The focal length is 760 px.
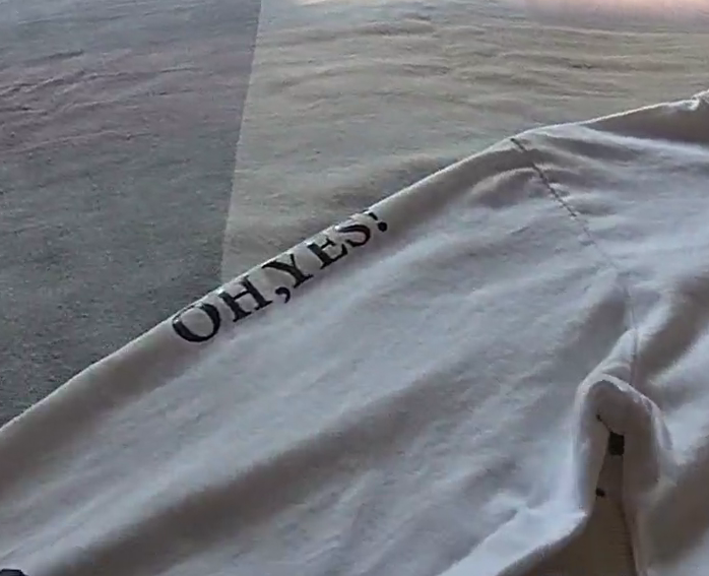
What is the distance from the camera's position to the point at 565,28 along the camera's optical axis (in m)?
0.444

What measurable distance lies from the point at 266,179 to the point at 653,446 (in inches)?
7.45

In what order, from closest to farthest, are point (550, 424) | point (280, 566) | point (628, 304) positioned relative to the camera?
point (280, 566) → point (550, 424) → point (628, 304)

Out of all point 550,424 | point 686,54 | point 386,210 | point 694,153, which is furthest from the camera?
point 686,54

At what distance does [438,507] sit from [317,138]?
197 millimetres

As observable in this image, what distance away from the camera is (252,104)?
1.210ft

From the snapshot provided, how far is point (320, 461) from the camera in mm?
200

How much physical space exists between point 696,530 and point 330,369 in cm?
11.7

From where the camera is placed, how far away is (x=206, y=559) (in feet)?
0.586

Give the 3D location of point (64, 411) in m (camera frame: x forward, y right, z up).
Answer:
(0.214, -0.087, -0.036)

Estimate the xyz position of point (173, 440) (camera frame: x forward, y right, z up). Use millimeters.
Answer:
(207, -51, -43)

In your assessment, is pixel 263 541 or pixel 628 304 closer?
pixel 263 541

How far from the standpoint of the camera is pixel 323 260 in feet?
0.879

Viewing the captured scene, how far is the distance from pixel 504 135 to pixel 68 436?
233 millimetres

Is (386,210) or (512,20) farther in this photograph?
(512,20)

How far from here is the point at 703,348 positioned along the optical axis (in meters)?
0.235

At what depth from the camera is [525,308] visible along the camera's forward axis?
0.250m

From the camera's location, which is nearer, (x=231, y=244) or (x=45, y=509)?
(x=45, y=509)

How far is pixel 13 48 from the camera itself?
0.469 metres

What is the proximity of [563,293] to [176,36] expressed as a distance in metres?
0.310

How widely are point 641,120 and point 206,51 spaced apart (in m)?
0.245

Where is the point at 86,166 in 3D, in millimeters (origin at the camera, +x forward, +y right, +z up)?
(335, -123, 59)

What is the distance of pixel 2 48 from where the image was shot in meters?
0.470
